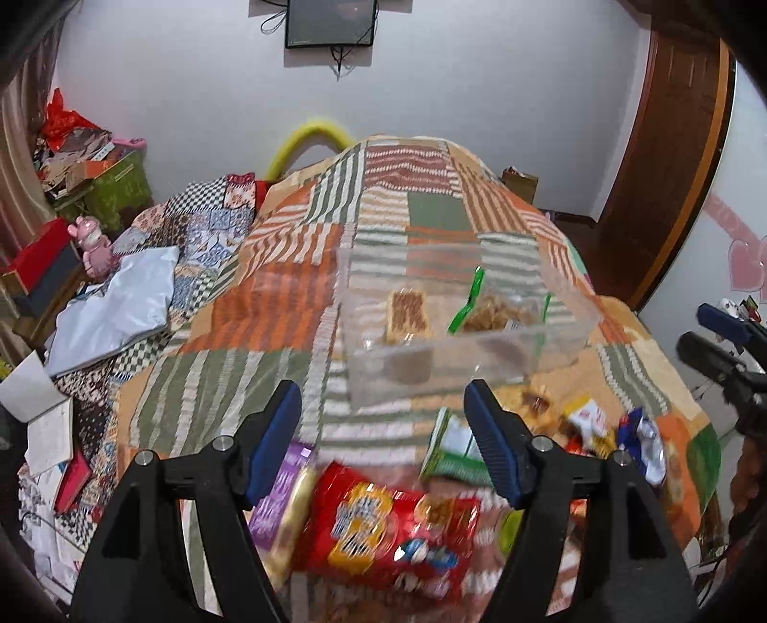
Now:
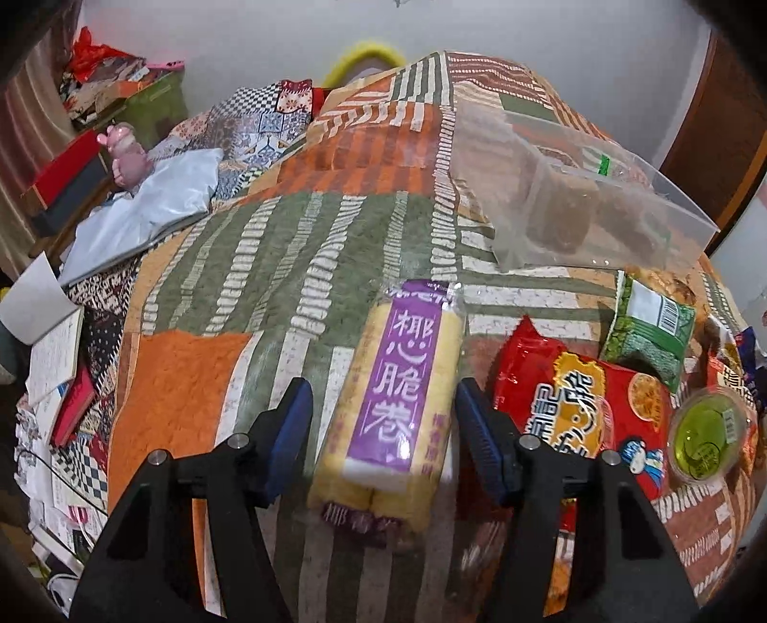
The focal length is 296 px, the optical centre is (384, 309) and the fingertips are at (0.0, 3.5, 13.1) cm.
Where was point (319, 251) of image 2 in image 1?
[229, 406]
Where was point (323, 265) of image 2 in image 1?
[231, 418]
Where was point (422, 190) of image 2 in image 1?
[302, 343]
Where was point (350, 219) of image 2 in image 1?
[249, 379]
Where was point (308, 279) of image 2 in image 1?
[223, 428]
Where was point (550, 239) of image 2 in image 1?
[400, 379]
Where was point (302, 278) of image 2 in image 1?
[220, 427]
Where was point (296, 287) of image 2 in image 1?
[216, 433]
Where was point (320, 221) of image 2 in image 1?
[232, 377]
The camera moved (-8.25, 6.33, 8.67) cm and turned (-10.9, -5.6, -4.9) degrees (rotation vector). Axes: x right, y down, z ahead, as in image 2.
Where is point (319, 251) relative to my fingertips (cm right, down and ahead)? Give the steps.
Same point in image 1: (229, 406)
Lens distortion: too large to triangulate
Depth by eye ≈ 16.3 cm
Right of the camera ≈ -3.7 cm
Down from the camera ≈ -3.3 cm
From the fingertips = (right, down, depth) − fingertips = (-3.7, -3.3, 16.3) − (0.0, 3.5, 13.1) = (-3.7, -6.8, 3.2) cm
Between the fingers? no
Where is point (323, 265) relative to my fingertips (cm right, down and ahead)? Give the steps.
Same point in image 1: (231, 418)
Lens distortion: too large to triangulate
Depth by eye ≈ 15.6 cm
Right of the camera = (x − centre x) × depth / focal length = (323 − 384) × 15.6 / 296 = -3.2 cm
Down from the camera = (y − centre y) × depth / focal length = (265 − 309) × 15.6 / 296 = -2.3 cm
From the fingertips = (right, down, depth) − fingertips = (-3.2, -2.3, 15.6) − (0.0, 3.5, 13.1) = (-3.2, -5.8, 2.5) cm
Between the fingers? no
